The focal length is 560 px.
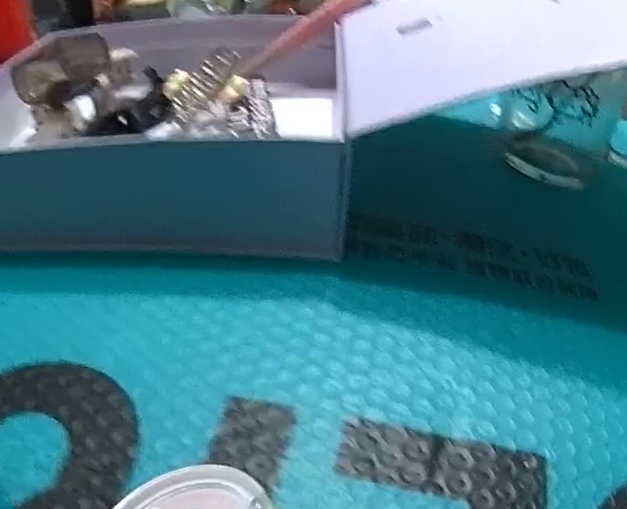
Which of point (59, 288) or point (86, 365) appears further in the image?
point (59, 288)

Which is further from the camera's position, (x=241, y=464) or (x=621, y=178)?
(x=621, y=178)

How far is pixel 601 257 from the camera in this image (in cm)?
27.0

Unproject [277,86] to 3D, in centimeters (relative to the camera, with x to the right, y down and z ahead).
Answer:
(-2.3, -12.9, 41.2)

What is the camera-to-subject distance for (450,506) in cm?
15.2

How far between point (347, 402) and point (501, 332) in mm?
75

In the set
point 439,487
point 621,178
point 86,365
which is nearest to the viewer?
point 439,487

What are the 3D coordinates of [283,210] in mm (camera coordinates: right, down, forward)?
(-12, -18, 233)

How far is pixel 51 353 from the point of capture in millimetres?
194

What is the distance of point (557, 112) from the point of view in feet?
1.001

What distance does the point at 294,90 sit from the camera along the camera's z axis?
0.407 metres

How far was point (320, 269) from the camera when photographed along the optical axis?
24.0 cm

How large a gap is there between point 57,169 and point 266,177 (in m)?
0.089

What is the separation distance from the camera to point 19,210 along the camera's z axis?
23.5cm

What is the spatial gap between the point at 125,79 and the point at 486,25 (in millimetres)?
240

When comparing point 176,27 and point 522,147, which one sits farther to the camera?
point 176,27

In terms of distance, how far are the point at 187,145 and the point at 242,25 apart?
21.8 cm

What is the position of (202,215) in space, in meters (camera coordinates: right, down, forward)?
(-0.046, -0.017, 0.236)

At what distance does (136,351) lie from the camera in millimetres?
196

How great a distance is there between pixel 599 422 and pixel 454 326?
6.8 centimetres

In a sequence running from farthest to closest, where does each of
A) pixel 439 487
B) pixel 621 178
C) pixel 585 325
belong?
1. pixel 621 178
2. pixel 585 325
3. pixel 439 487

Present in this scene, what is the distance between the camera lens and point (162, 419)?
6.76 inches

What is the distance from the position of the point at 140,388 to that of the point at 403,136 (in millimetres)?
247
